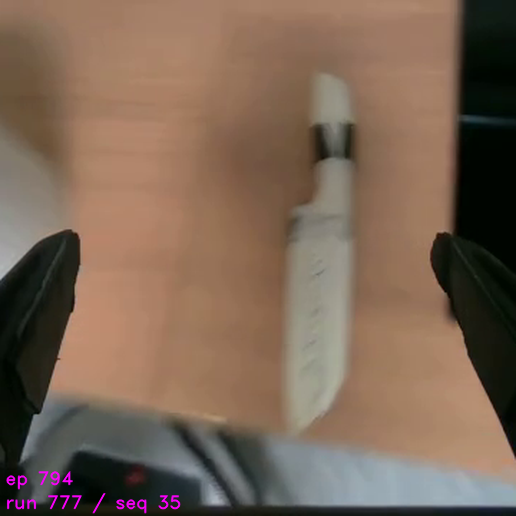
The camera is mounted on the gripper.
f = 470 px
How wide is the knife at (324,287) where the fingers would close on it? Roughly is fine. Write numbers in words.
four centimetres

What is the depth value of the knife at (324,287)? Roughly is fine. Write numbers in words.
thirty-three centimetres

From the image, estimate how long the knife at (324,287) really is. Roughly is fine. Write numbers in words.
twenty-six centimetres

